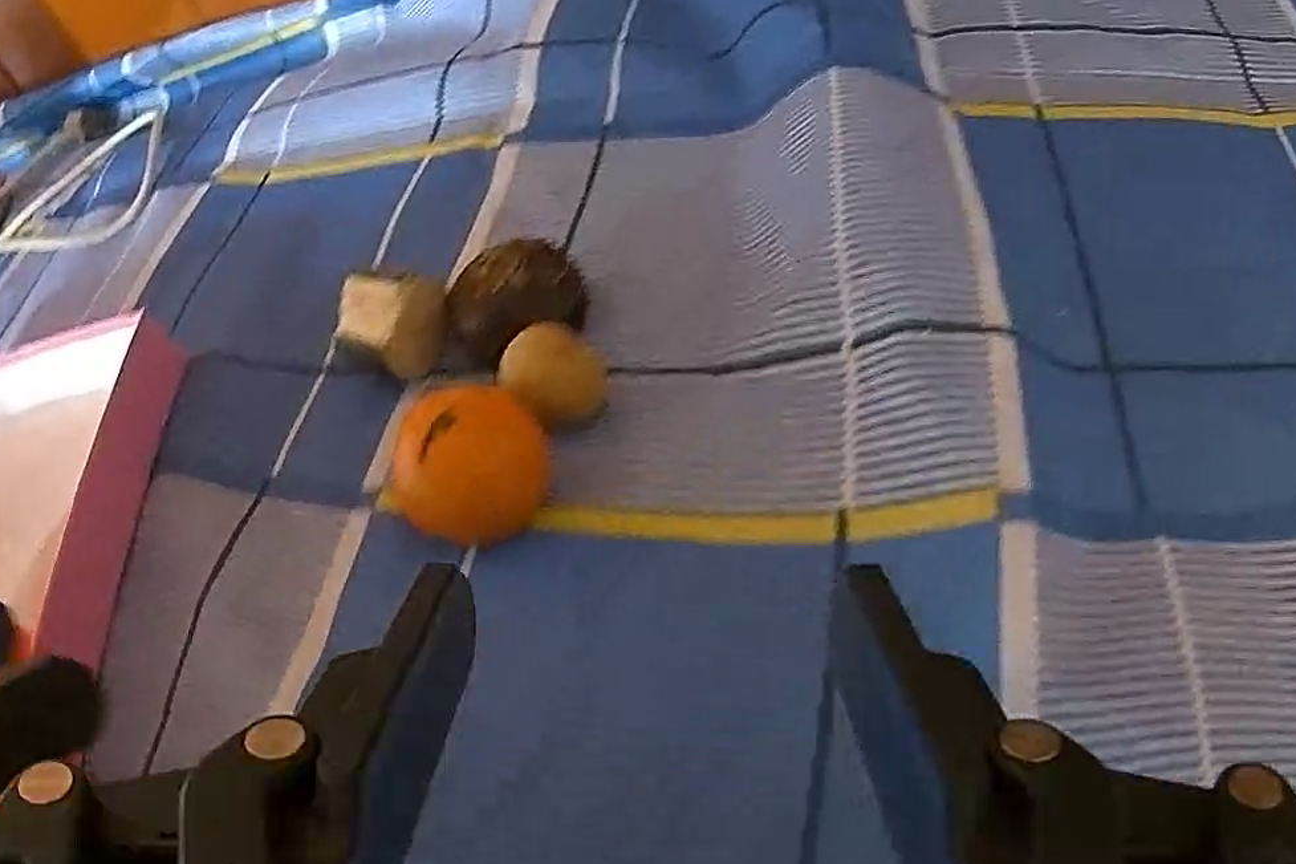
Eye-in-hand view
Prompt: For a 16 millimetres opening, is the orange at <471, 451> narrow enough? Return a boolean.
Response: false

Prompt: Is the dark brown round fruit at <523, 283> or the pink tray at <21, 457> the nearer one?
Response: the dark brown round fruit

